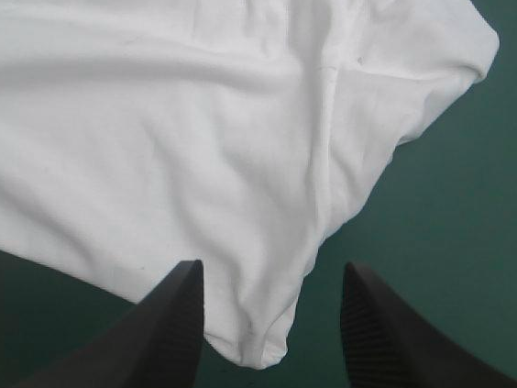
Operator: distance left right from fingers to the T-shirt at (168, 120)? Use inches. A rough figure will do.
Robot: Left 3 inches.
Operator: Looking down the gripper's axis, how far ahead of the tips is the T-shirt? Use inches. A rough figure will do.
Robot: 8 inches.
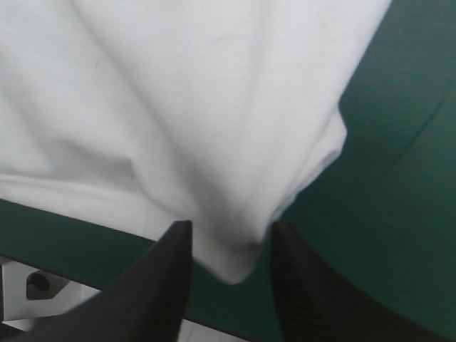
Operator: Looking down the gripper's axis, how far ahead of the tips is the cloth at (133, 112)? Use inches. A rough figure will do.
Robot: 2 inches.
